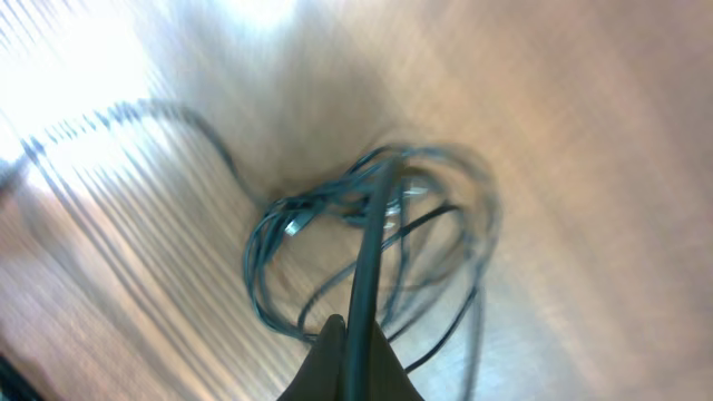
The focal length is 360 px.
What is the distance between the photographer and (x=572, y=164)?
25.5cm

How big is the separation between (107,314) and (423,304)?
0.237m

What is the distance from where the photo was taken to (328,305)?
26.9 centimetres

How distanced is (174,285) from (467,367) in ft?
0.756

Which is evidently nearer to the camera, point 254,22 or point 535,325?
point 254,22

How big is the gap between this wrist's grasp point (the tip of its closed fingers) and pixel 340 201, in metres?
0.165

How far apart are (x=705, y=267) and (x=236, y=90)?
36.6 centimetres

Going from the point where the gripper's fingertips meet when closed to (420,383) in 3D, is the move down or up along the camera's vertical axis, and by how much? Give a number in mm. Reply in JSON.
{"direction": "down", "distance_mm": 109}

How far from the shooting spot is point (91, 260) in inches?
10.29

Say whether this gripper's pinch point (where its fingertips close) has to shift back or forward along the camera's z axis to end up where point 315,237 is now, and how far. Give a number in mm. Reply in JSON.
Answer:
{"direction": "forward", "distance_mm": 166}

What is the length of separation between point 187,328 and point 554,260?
10.96 inches

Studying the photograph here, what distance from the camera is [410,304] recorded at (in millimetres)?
270

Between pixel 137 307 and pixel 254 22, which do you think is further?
pixel 137 307

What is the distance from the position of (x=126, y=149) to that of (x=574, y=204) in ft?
1.049

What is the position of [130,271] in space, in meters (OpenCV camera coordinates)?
(-0.163, 0.053, 0.263)

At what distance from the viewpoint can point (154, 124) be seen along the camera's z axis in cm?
24.7

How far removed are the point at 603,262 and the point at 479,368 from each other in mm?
122

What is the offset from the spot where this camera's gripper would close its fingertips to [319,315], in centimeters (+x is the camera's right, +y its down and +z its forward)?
(-2.5, 5.2, 17.5)

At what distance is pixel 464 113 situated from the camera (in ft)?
0.816

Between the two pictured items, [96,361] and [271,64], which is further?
[96,361]

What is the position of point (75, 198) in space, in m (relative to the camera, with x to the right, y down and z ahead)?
(-0.197, 0.000, 0.254)

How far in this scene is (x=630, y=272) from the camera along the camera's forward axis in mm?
268

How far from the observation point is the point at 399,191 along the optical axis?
0.257 metres

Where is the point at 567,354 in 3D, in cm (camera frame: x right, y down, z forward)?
(16.7, 12.1, 27.8)

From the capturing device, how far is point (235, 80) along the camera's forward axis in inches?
9.56
